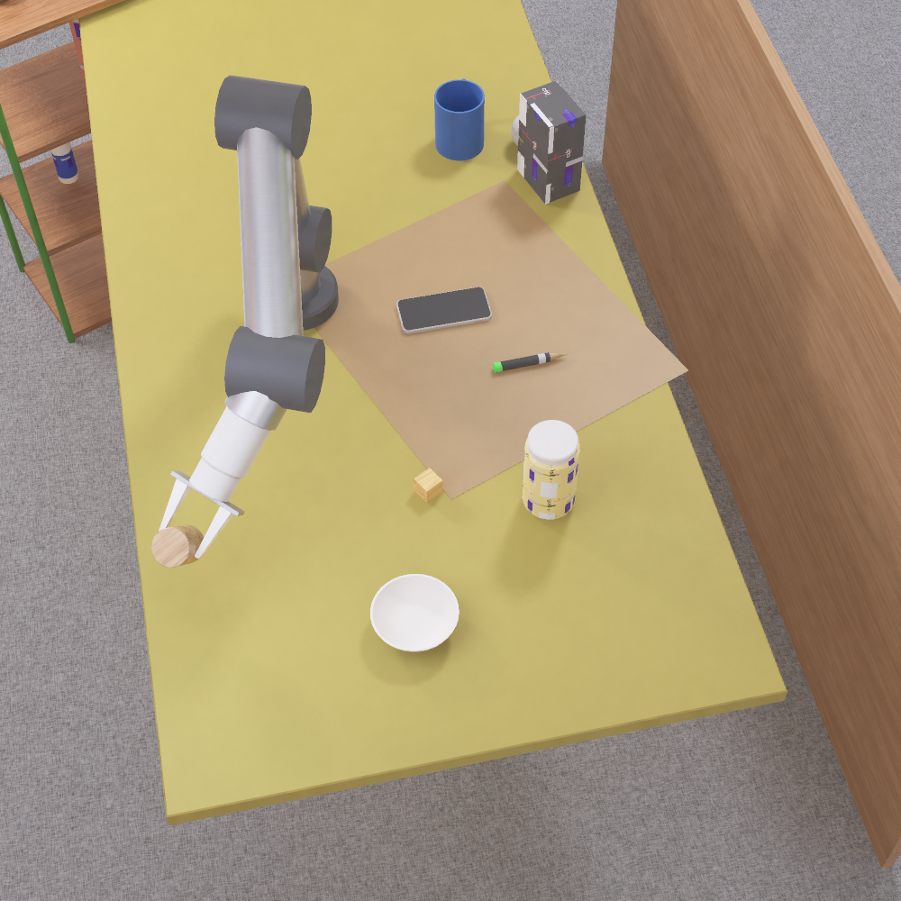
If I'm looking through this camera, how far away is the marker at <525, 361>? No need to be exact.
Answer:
Roughly 231 centimetres from the viewpoint.
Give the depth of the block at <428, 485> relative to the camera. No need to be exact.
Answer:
216 centimetres, roughly.
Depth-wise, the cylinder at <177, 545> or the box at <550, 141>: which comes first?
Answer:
The cylinder, I think.
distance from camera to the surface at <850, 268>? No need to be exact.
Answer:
Close to 232 centimetres.
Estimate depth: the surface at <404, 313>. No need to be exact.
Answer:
About 238 centimetres from the camera.
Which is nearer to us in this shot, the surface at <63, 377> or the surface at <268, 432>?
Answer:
That would be the surface at <268, 432>.
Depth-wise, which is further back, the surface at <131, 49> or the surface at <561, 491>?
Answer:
Probably the surface at <131, 49>.
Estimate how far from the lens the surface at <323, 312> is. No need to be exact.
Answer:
The camera is 236 centimetres from the surface at <323, 312>.
